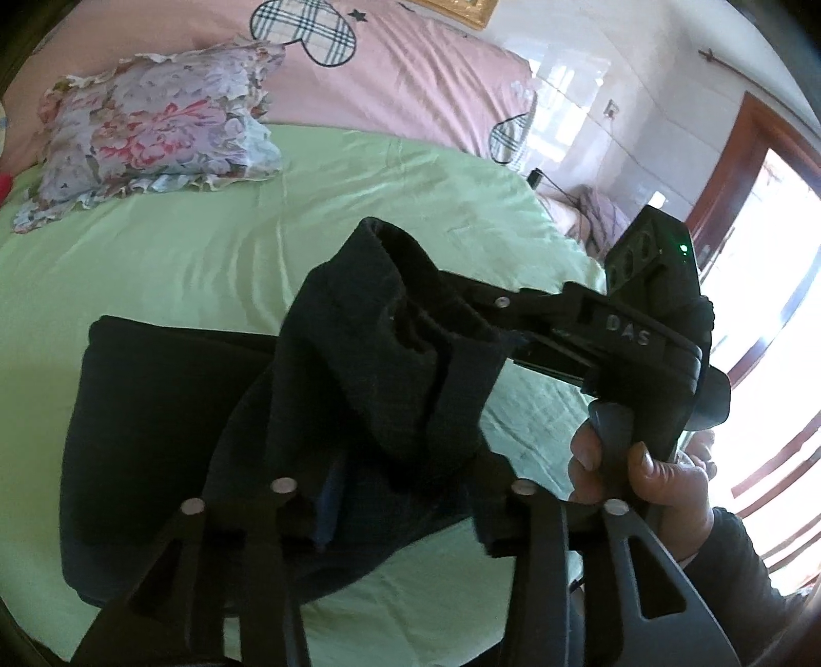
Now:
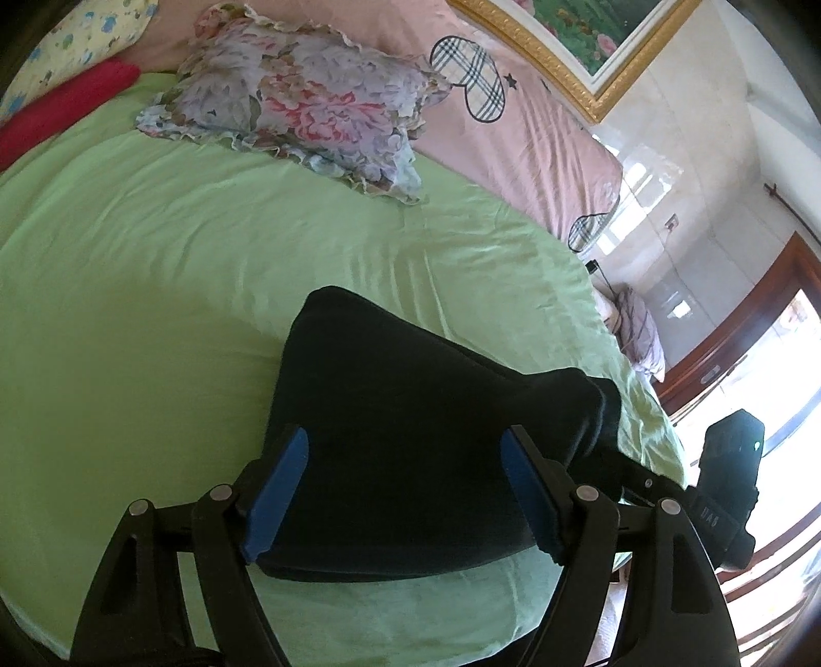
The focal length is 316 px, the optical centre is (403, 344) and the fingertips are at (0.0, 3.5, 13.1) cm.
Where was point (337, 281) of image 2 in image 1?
[163, 296]
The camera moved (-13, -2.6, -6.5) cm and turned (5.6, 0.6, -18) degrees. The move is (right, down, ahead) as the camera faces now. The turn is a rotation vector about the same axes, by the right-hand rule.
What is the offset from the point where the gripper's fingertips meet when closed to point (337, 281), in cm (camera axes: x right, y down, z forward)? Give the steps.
In image 1: (163, 296)
Lens distortion: too large to triangulate
Depth by eye ~ 28.8 cm
Right of the camera ~ -6.2 cm
Down from the camera ~ -5.9 cm
From the fingertips = (right, down, depth) - fingertips = (-6.2, -5.9, 28.8) - (0.0, 3.5, 13.1) = (-6.2, -9.4, 15.7) cm
Would the fingertips close on that exact spot? no
